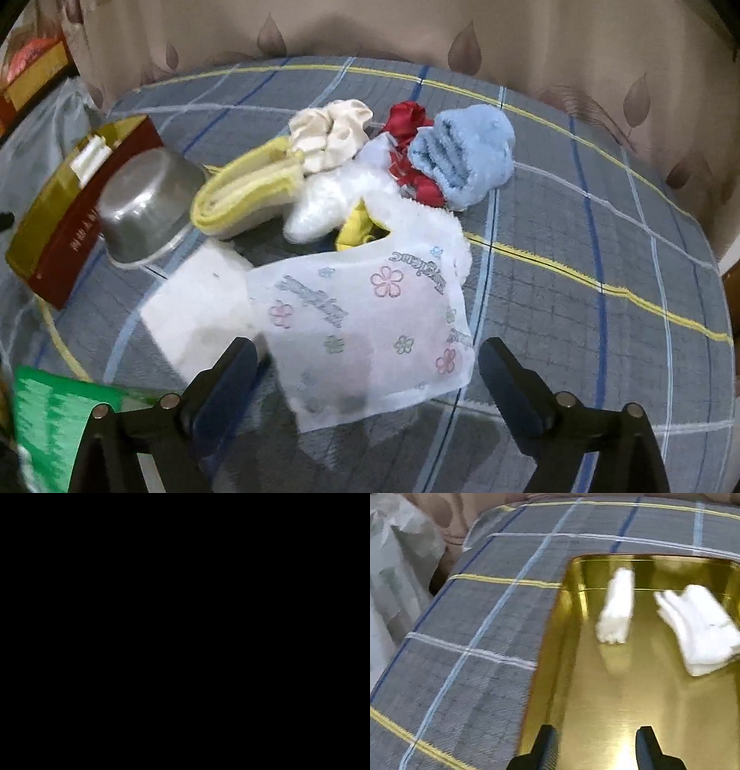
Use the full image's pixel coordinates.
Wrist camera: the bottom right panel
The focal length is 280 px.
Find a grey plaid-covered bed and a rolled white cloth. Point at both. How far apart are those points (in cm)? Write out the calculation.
Grey plaid-covered bed: at (464, 626), depth ~ 29.5 cm
Rolled white cloth: at (616, 608), depth ~ 22.7 cm
Difference in the image plane ~ 16.8 cm
Depth difference = 29.5 - 22.7 = 6.8 cm
Total distance = sqrt(difference in the image plane**2 + depth difference**2) = sqrt(16.8**2 + 6.8**2) = 18.1 cm
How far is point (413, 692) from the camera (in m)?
0.25
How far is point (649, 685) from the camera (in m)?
0.23
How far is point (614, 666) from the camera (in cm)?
24.2
